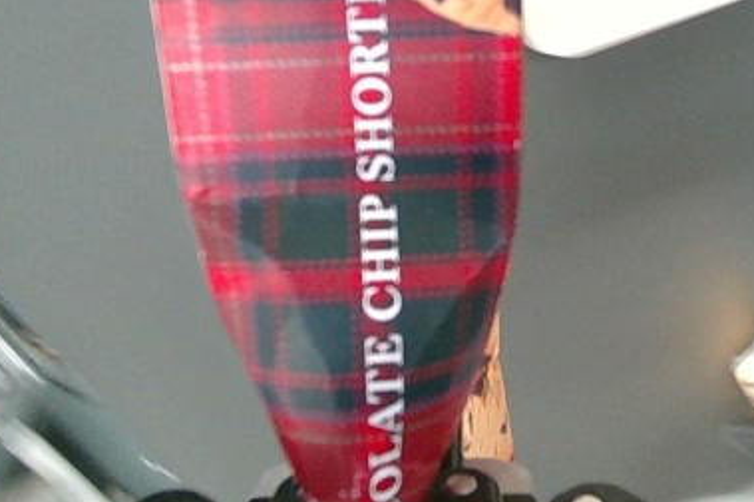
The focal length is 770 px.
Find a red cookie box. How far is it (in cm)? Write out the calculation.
Position in the image: (351, 180)
Endpoints: (179, 177), (520, 173)
Apparent span = sqrt((520 - 179)^2 + (177 - 173)^2) = 341 px
Real span: about 3.7 cm
Depth = focal length * real span / apparent span = 770 * 3.7 / 341 = 8.4 cm
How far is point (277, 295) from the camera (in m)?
0.083
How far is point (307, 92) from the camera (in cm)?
7.9
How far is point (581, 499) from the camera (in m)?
0.108
